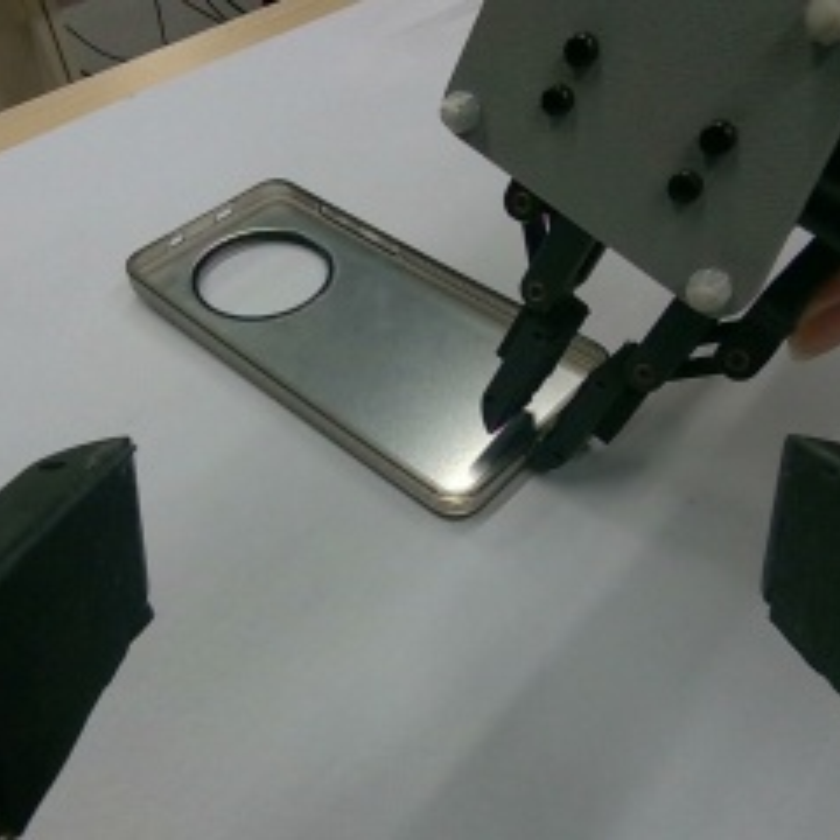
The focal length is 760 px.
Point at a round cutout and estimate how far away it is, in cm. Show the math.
Pixel: (264, 274)
Endpoints: (197, 276), (330, 276)
Size in pixels = 330 - 197 = 133 px
Physical size ≈ 5.2 cm
Depth = focal length × physical size / size in pixels = 760 × 5.2 / 133 = 29.7 cm
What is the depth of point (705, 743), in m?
0.17
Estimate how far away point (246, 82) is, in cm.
41.9
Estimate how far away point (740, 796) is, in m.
0.16
